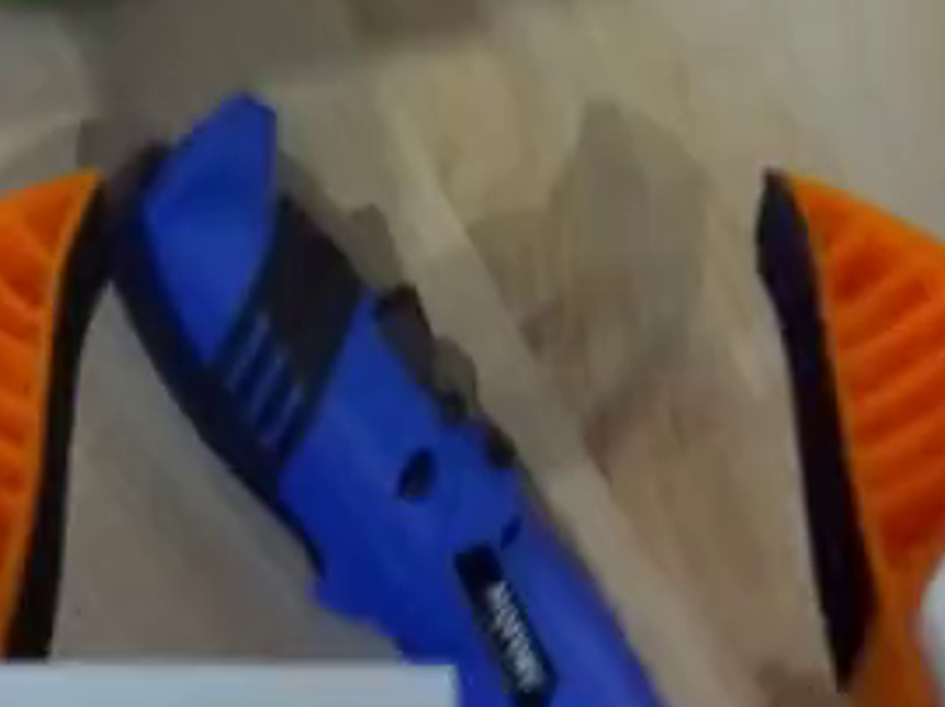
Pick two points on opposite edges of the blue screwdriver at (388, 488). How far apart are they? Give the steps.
Physical span: about 4.9 cm
Opposite edges: (305, 550), (485, 417)
Span in the image = sqrt((485 - 305)^2 + (550 - 417)^2) = 224 px
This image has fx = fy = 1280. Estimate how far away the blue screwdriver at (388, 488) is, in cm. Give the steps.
Distance = focal length * physical span / span in the image = 1280 * 4.9 / 224 = 28.0 cm
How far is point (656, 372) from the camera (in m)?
0.33
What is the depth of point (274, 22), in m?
0.28
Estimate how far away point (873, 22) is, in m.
0.32
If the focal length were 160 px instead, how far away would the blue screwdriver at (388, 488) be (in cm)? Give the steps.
Distance = focal length * physical span / span in the image = 160 * 4.9 / 224 = 3.5 cm
